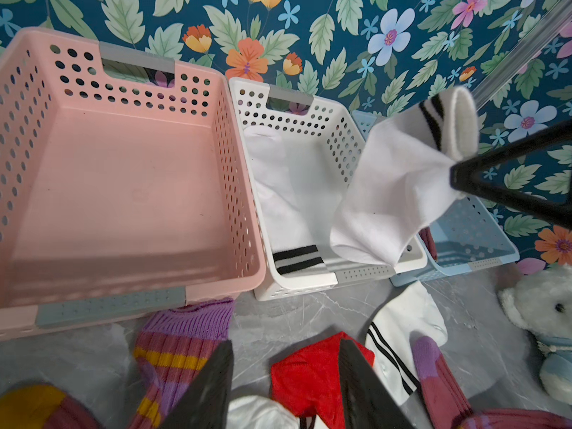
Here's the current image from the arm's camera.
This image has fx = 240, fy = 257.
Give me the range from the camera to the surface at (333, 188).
425 mm
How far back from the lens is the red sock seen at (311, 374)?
238 mm
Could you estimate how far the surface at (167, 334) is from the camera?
222 mm
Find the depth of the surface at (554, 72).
509 mm
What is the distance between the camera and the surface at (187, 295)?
173 mm
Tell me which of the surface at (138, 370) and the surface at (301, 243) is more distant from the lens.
The surface at (301, 243)
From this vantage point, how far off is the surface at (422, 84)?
551 mm
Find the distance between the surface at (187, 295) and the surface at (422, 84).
638 mm
